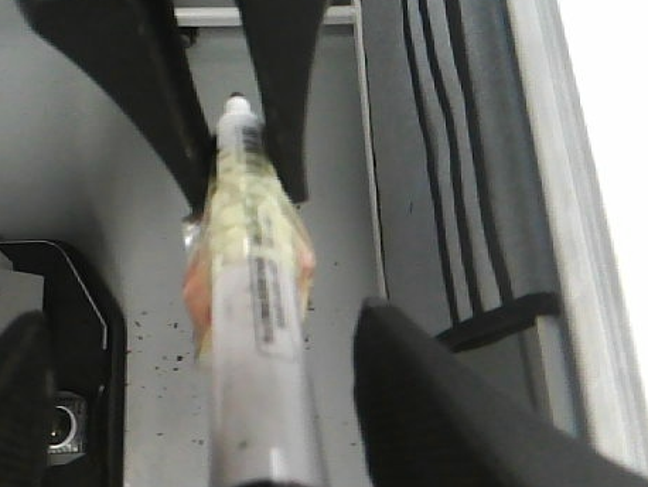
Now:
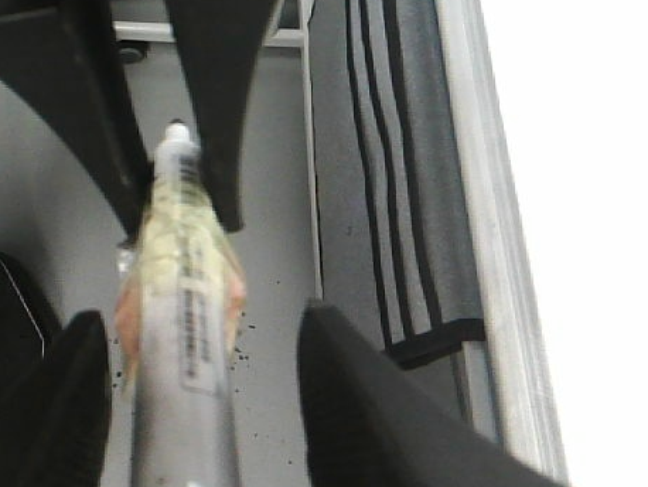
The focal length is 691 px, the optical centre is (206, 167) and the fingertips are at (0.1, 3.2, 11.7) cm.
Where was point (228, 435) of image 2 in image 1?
[309, 400]
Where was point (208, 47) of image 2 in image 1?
[271, 9]
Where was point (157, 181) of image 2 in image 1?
[221, 153]
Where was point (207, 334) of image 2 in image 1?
[281, 301]
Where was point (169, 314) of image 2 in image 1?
[241, 282]
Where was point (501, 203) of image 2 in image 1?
[577, 168]
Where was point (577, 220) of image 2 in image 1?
out of view
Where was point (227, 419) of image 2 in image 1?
[306, 384]
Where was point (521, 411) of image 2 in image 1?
[603, 386]
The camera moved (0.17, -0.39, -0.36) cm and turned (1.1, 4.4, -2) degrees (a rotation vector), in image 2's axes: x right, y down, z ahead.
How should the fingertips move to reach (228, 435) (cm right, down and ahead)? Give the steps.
Same point in image 1: (309, 400)
Lens distortion: small
With the camera's turn undone = (309, 400) rotated by (-1.1, -4.4, 2) degrees = (247, 415)
Disparity in y = 415 - 435 = -20 px
Pixels from centre = 415 - 167 = 248 px
Depth = (focal length · move down - pixels from centre · move ahead) / disparity = (691 · (-0.39) - 248 · (-0.36)) / (-20) = (-269.49 - (-89.28)) / (-20) = -180.21 / (-20) = 9.0 cm
Right of the camera = (x - centre x) · depth / focal length = (228 - 206) · 9.0 / 691 = 0.3 cm
Down from the camera = (y - centre y) · depth / focal length = (435 - 167) · 9.0 / 691 = 3.5 cm
From the fingertips = (right, down, depth) - fingertips = (0.3, 3.5, 9.0) - (0.1, 3.2, 11.7) = (0.2, 0.3, -2.7) cm
Would the fingertips close on that exact spot? maybe
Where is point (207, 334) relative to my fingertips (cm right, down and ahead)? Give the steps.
Same point in image 1: (281, 301)
Lens distortion: small
With the camera's turn undone = (281, 301) rotated by (-1.1, -4.4, 2) degrees = (223, 316)
Disparity in y = 316 - 334 = -18 px
Pixels from centre = 316 - 167 = 149 px
Depth = (focal length · move down - pixels from centre · move ahead) / disparity = (691 · (-0.39) - 149 · (-0.36)) / (-18) = (-269.49 - (-53.64)) / (-18) = -215.85 / (-18) = 12.0 cm
Right of the camera = (x - centre x) · depth / focal length = (207 - 206) · 12.0 / 691 = 0.0 cm
Down from the camera = (y - centre y) · depth / focal length = (334 - 167) · 12.0 / 691 = 2.9 cm
From the fingertips = (right, down, depth) - fingertips = (0.0, 2.9, 12.0) - (0.1, 3.2, 11.7) = (-0.1, -0.3, 0.3) cm
Would the fingertips close on that exact spot? yes
